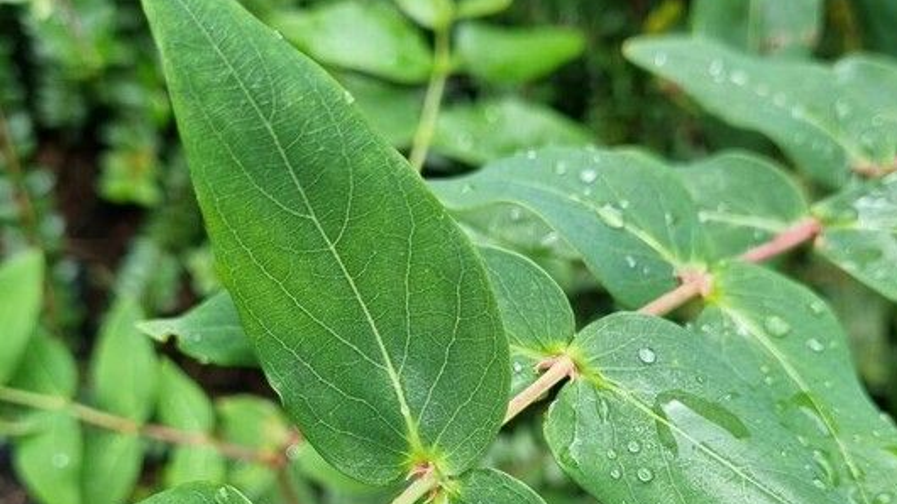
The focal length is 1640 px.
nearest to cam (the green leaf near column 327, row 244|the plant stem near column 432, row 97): green leaf
